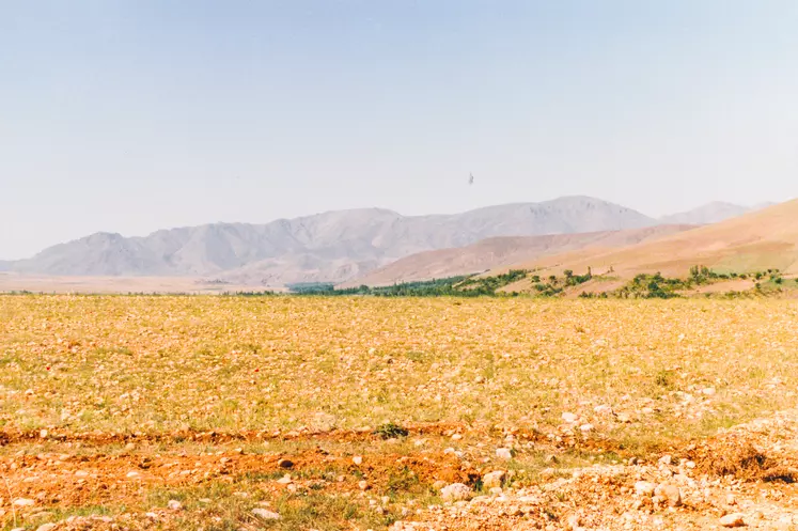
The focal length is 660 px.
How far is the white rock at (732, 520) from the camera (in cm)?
933.6
